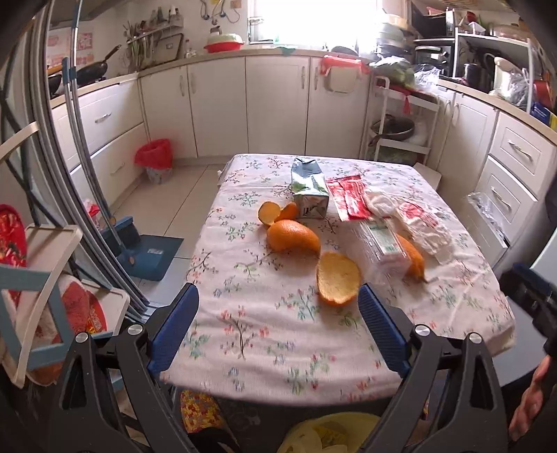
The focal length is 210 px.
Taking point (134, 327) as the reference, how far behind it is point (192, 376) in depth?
Approximately 0.087 meters

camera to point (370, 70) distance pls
Approximately 0.863 meters

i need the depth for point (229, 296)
Approximately 0.228 meters

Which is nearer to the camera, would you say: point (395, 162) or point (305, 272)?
Point (305, 272)

